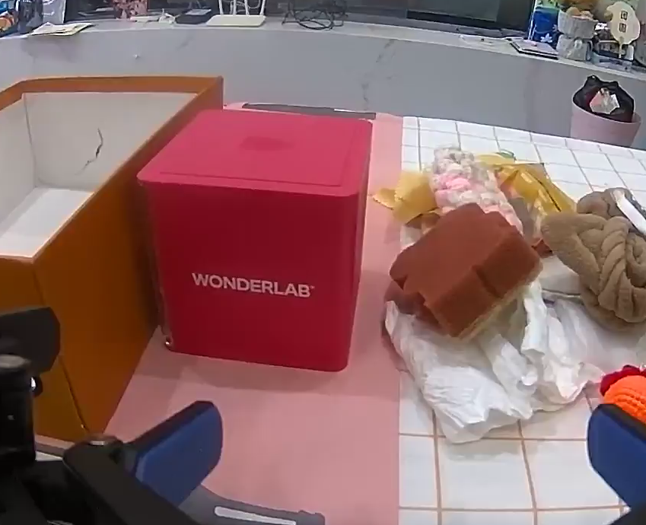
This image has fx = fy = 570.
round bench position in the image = not found
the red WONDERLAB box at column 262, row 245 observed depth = 28.9 cm
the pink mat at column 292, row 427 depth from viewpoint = 29.5 cm
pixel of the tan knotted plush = column 614, row 261
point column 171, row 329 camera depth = 33.1 cm
